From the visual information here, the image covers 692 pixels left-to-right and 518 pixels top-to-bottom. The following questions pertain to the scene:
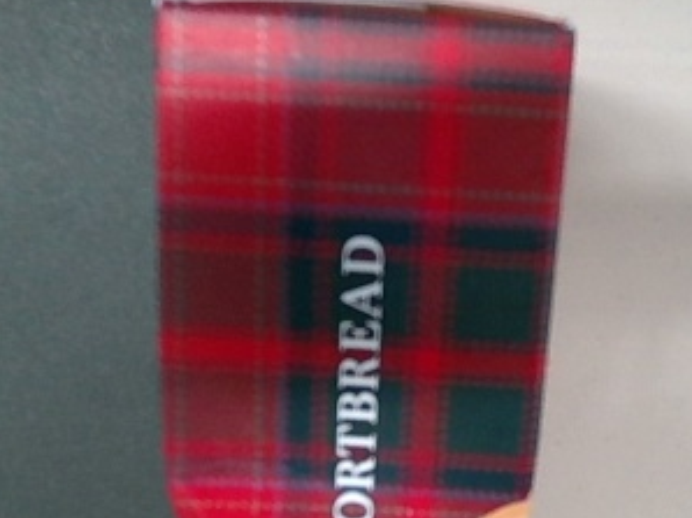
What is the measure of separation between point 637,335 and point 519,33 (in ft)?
0.441

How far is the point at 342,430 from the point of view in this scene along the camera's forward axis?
96 mm

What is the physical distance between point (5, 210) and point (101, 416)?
0.164ft

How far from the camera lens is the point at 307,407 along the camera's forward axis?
9.6 cm

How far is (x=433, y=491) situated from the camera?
96mm

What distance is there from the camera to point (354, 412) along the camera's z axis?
0.096 meters

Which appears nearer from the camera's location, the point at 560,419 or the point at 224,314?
the point at 224,314

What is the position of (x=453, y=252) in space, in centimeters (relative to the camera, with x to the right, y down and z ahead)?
(1.1, -0.1, 9.2)

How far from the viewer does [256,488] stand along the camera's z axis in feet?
0.319

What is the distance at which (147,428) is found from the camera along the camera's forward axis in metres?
0.211

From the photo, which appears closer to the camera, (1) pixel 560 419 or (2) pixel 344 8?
(2) pixel 344 8

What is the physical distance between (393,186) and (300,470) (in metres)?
0.032

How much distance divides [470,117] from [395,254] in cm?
1.6

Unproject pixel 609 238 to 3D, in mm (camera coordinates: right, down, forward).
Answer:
(60, -5, 202)

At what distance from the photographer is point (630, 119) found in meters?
0.198

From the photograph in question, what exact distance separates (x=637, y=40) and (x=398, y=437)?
13.4 centimetres

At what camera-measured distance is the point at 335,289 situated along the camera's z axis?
9.4cm

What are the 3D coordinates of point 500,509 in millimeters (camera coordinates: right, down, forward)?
(17, 28, 96)

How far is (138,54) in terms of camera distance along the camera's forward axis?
0.652ft

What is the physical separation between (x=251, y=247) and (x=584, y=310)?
129mm
